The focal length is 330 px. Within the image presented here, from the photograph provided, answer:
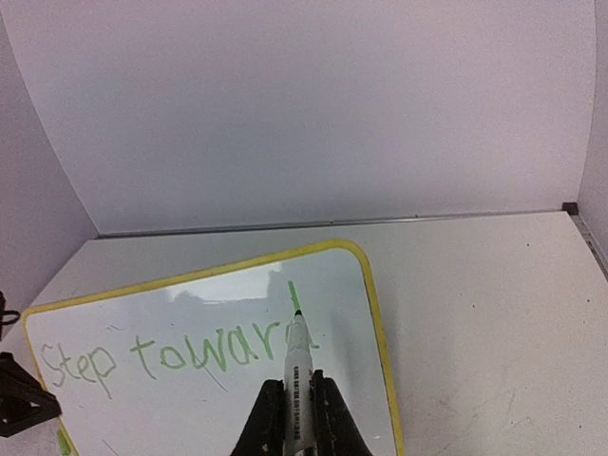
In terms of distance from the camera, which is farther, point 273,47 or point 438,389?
point 273,47

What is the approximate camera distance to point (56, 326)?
20.5cm

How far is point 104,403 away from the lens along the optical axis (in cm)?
20.6

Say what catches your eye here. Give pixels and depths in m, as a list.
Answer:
- white-barrelled green marker [297, 353]: 0.113 m

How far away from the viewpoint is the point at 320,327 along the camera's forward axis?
19.6 centimetres

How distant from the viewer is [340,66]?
0.436m

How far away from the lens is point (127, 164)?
0.660 meters

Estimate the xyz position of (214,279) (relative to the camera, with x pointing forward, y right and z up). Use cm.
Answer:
(19.8, -5.1, -3.3)

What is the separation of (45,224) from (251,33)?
696 millimetres

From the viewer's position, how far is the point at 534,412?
21.9cm

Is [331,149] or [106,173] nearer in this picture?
[331,149]

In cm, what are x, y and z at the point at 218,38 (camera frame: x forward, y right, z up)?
(44.9, -12.2, 29.7)

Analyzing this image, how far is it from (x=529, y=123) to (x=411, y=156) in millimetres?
204

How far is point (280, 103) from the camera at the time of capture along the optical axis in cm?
49.6

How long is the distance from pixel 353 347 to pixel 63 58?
77.5cm

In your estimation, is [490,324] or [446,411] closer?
[446,411]

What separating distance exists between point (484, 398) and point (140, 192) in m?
0.751

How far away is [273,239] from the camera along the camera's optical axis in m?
0.572
